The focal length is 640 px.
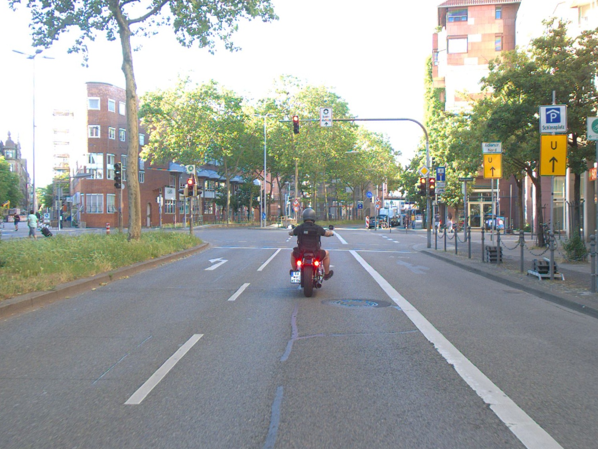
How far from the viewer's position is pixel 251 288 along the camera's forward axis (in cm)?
1335

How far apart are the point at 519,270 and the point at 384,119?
15.4m

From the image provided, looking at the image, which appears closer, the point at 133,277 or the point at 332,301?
the point at 332,301

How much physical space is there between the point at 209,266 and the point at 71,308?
25.7 feet

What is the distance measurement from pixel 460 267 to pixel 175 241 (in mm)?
10565

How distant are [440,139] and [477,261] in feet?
134

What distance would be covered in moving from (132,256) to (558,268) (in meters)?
11.5

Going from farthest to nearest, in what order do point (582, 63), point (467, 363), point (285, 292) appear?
point (582, 63) → point (285, 292) → point (467, 363)

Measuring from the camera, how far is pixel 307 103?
68372 millimetres

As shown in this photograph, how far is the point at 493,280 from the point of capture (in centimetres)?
1537

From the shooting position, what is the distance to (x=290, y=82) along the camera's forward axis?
7085 centimetres

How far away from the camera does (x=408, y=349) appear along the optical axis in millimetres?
7326

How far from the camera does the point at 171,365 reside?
6520 mm

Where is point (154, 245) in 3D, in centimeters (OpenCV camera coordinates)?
(-455, 63, 2045)

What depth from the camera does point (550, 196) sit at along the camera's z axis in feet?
159

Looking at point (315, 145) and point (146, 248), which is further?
point (315, 145)

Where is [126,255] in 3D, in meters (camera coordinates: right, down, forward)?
(-4.72, 0.80, 17.81)

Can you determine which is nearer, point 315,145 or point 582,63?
point 582,63

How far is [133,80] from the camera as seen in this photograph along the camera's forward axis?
22636 millimetres

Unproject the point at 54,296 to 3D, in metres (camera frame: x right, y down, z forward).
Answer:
(-4.24, 1.20, 11.36)

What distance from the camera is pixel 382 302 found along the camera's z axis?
11.3 m

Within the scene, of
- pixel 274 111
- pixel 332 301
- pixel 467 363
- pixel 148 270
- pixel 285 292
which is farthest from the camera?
pixel 274 111

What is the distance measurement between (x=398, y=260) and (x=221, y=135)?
5396cm
